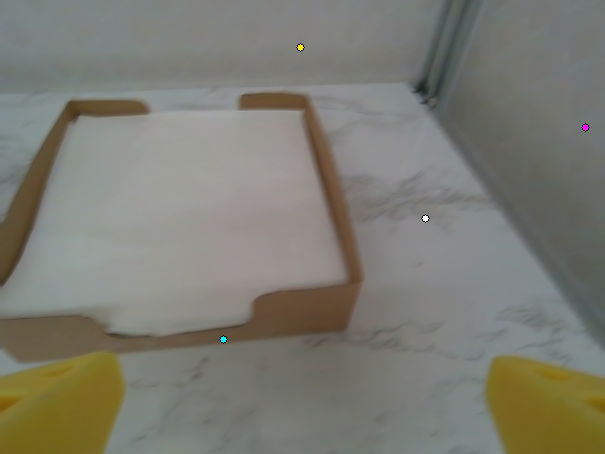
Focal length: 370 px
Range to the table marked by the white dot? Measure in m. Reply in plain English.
Looks like 0.327 m.
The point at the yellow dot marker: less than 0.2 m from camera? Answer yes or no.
no
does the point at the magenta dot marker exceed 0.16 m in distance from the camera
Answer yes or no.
yes
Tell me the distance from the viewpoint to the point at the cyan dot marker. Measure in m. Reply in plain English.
Maybe 0.233 m.
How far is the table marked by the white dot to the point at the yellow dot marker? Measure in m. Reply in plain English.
Roughly 0.284 m in a straight line.
